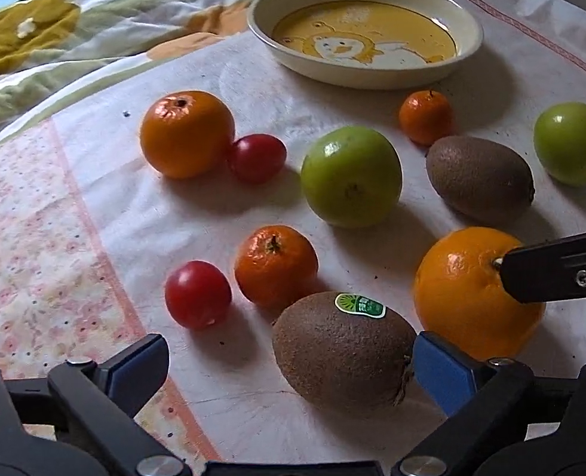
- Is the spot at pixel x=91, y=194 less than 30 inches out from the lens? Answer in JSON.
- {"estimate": true}
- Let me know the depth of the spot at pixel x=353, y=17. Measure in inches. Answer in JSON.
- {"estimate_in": 14.9}
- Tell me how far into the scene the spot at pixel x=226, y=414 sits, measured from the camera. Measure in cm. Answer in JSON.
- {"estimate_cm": 17.9}
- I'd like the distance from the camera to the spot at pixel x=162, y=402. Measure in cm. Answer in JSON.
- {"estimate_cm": 18.3}
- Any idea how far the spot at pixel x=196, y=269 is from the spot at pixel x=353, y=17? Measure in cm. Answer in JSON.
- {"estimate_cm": 30.1}
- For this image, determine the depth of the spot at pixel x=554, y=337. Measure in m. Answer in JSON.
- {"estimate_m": 0.192}
